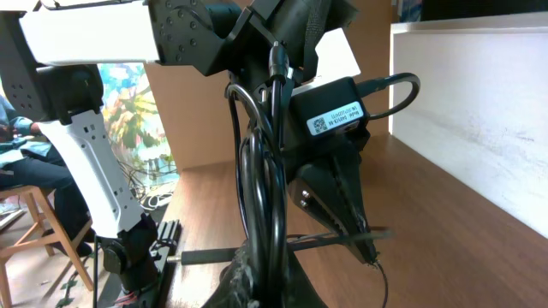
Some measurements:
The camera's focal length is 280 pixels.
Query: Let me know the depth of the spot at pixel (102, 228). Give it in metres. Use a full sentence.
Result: The distance from the camera to the spot at pixel (102, 228) is 0.439 metres.
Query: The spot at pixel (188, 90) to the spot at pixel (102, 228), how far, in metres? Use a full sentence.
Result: Measured in 3D, the distance from the spot at pixel (188, 90) to the spot at pixel (102, 228) is 0.596 metres.
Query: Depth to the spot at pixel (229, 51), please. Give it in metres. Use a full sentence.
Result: The spot at pixel (229, 51) lies at roughly 0.241 metres from the camera.
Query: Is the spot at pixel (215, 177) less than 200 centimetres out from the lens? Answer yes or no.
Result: yes
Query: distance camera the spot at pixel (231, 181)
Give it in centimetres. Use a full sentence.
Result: The range from the camera to the spot at pixel (231, 181) is 89.9 centimetres.
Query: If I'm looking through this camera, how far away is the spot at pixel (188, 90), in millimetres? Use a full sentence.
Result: In this image, the depth of the spot at pixel (188, 90) is roughly 933 millimetres.
